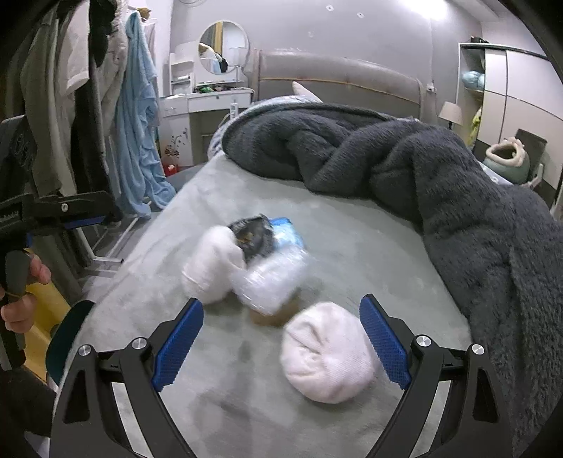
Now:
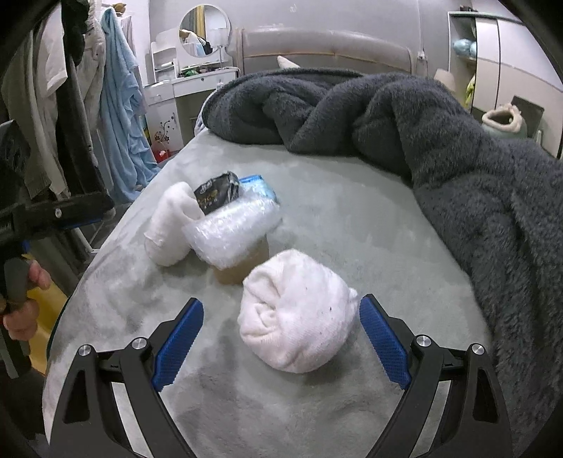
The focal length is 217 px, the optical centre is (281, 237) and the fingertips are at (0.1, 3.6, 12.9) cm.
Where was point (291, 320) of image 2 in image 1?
[336, 364]
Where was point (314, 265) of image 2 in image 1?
[352, 319]
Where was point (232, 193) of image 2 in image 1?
[268, 239]
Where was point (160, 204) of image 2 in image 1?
[204, 248]
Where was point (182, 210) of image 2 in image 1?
[229, 259]
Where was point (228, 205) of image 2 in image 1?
[270, 256]
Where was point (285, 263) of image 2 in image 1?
[326, 315]
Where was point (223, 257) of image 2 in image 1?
[270, 307]
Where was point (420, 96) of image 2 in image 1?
[439, 152]
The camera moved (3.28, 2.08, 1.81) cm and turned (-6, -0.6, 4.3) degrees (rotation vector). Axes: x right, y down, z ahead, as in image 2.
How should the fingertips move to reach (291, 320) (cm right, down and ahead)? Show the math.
Match in image 1: (336, 364)
Lens distortion: too large to triangulate
Depth ~ 9.4 cm
Right of the camera ~ 0.5 cm
Down from the camera ~ 3.8 cm
From the fingertips = (right, down, depth) - fingertips = (0.5, 3.8, 9.4) - (0.1, 3.6, 12.9) = (0.4, 0.2, -3.5) cm
Between the fingers? maybe
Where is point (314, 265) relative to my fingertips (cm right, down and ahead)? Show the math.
Match in image 1: (352, 319)
Lens distortion: too large to triangulate
Depth ~ 11.4 cm
Right of the camera = (x - centre x) * depth / focal length = (314 - 281) * 11.4 / 217 = 1.7 cm
Down from the camera = (y - centre y) * depth / focal length = (265 - 237) * 11.4 / 217 = 1.5 cm
From the fingertips = (right, down, depth) - fingertips = (1.7, 1.5, 11.4) - (0.1, 3.6, 12.9) = (1.6, -2.1, -1.5) cm
Between the fingers? no
